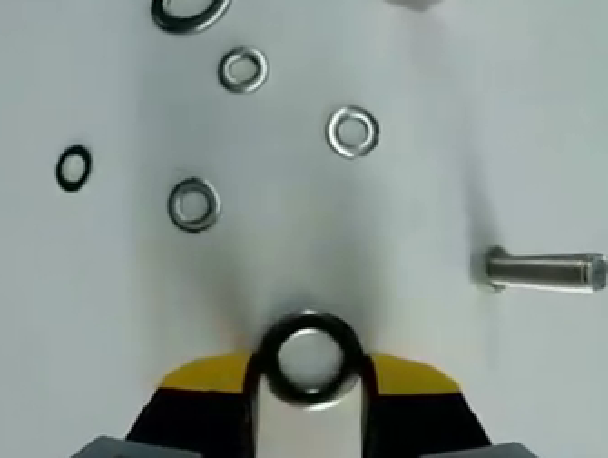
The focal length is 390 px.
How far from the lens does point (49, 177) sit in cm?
13.3

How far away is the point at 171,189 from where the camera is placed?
132mm

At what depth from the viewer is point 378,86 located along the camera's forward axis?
0.445 feet

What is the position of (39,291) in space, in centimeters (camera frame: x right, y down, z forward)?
(-10.7, 2.8, 12.9)

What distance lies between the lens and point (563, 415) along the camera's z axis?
125mm

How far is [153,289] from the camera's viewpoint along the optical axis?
0.425 ft

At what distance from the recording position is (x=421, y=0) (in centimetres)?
13.1

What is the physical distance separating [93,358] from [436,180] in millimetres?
145

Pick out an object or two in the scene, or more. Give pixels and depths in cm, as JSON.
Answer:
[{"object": "held washer", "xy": [309, 360], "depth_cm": 12.8}]

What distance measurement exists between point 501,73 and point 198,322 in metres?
0.154

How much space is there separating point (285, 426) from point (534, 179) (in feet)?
0.434

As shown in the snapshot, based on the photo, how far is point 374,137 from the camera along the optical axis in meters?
0.134

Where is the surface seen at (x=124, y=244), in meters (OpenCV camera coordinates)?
(-0.066, 0.007, 0.131)

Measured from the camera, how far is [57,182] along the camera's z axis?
133 mm

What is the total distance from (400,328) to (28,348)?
15.0 cm
